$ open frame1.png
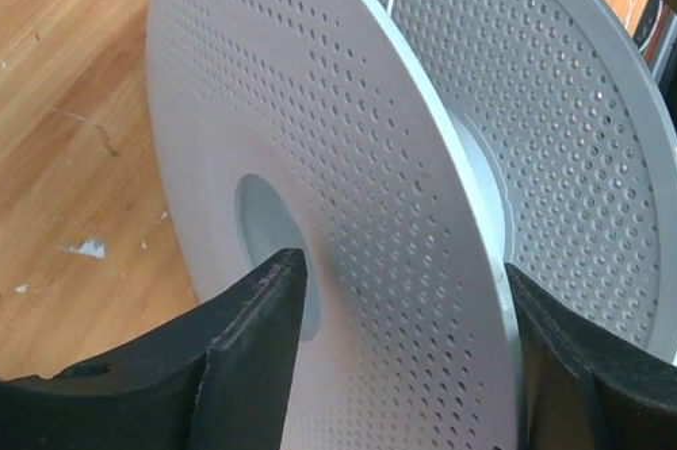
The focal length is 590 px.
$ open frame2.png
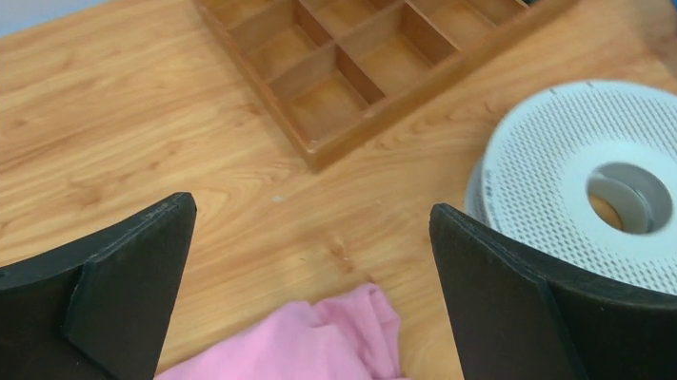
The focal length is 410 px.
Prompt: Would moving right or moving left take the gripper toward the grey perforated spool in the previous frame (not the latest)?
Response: right

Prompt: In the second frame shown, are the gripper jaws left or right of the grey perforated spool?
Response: left

